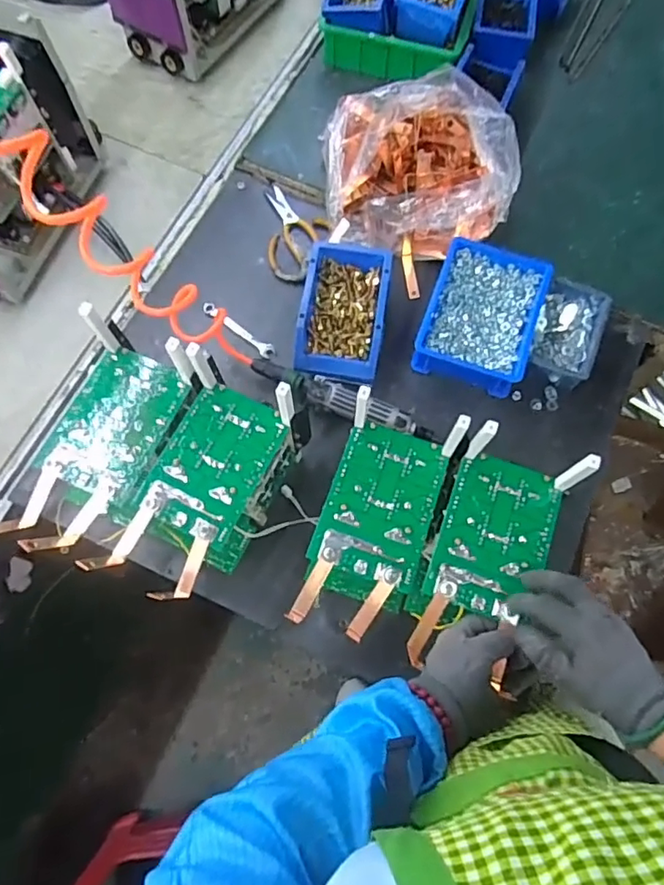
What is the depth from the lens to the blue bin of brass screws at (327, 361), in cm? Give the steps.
Edges: (356, 244), (330, 377)
Real span across the line of sight ~ 18.9 cm
Span in pixels = sqrt((356 - 330)**2 + (377 - 244)**2) = 136 px
Focal length ~ 550 px
Distance = focal length * real span / span in pixels = 550 * 18.9 / 136 = 76.4 cm
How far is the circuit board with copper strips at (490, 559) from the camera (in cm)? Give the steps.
Edges: (600, 457), (413, 665)
Real span across the line of sight ~ 27.2 cm
Span in pixels = sqrt((600 - 413)**2 + (665 - 457)**2) = 280 px
Distance = focal length * real span / span in pixels = 550 * 27.2 / 280 = 53.4 cm
